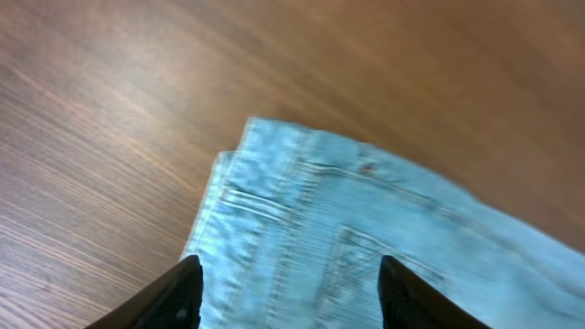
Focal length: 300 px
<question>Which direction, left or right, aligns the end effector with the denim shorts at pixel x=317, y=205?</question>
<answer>Right</answer>
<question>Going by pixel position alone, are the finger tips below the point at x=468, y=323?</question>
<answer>No</answer>
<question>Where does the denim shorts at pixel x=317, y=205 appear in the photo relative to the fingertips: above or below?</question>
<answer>Above</answer>
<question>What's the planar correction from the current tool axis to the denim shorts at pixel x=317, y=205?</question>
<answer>2.2 cm to the right, 7.1 cm down</answer>
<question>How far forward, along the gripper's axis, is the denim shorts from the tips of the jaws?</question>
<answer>14.4 cm</answer>
